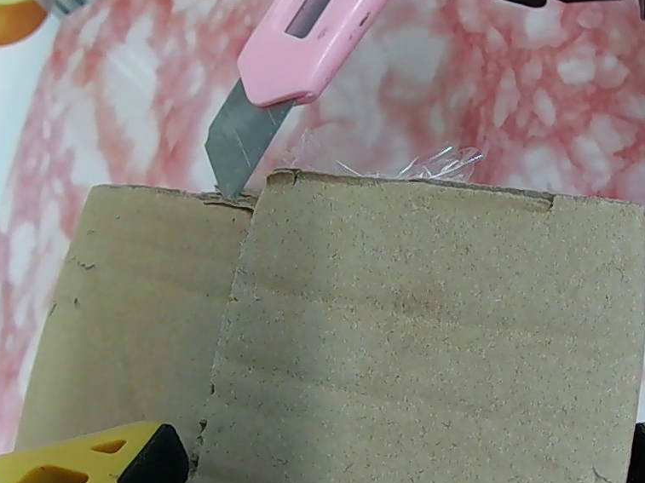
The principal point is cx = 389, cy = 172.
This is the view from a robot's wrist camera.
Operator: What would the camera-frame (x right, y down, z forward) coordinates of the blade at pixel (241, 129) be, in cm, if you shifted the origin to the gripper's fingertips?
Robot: -3.1, -5.6, 3.6
